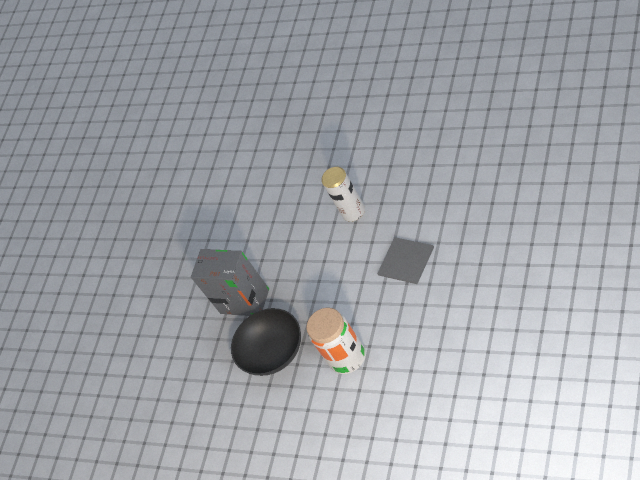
What's the camera depth reading for the bowl located at (266, 342)? I need it in m. -> 2.67 metres.
What's the distance from my viewpoint to the box located at (230, 282)? I need it in m. -> 2.61 metres.
Distance between the tile located at (405, 260) and the jar located at (335, 340) please
I need it in m. -> 0.28 metres.
